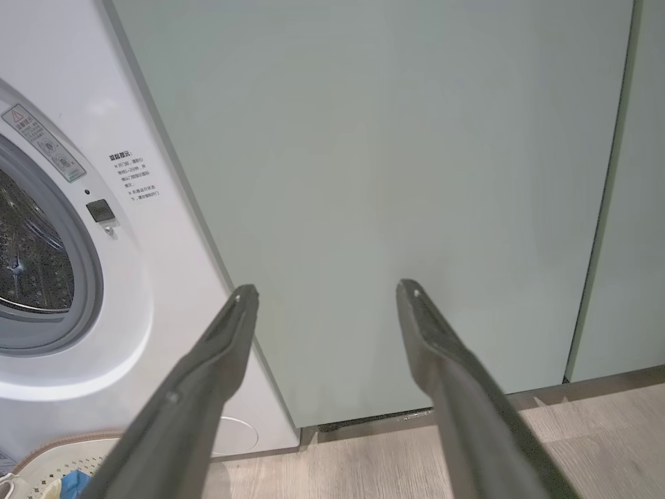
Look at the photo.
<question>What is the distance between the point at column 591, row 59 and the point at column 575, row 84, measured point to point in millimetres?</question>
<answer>Around 22 millimeters</answer>
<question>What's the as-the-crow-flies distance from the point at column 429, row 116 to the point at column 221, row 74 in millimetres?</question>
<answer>Around 183 millimeters</answer>
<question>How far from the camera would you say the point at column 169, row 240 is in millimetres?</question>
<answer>Around 353 millimeters</answer>
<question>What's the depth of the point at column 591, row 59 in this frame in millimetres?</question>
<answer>Around 283 millimeters</answer>
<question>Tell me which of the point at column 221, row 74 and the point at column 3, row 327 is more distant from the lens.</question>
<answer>The point at column 3, row 327</answer>
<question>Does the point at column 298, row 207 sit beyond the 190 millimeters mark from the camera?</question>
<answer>Yes</answer>
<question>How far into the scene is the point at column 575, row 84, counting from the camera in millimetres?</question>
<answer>Around 293 millimeters</answer>
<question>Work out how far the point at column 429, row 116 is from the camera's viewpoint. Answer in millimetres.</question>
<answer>Around 304 millimeters</answer>
